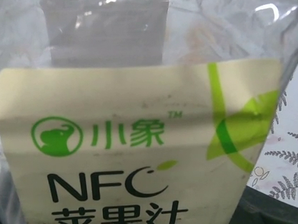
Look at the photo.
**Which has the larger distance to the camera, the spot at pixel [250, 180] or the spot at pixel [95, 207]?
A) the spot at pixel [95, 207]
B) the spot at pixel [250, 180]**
B

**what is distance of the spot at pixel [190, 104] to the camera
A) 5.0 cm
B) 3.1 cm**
A

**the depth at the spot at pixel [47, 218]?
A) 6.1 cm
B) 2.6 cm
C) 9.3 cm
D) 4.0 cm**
A

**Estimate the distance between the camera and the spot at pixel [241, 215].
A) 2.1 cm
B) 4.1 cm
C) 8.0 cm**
C

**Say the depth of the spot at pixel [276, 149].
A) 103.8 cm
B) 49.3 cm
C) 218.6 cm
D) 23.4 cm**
D

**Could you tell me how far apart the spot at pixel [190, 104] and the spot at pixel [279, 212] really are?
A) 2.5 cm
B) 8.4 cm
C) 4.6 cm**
C

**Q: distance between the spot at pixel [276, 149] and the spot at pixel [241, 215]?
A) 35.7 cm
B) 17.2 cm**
B

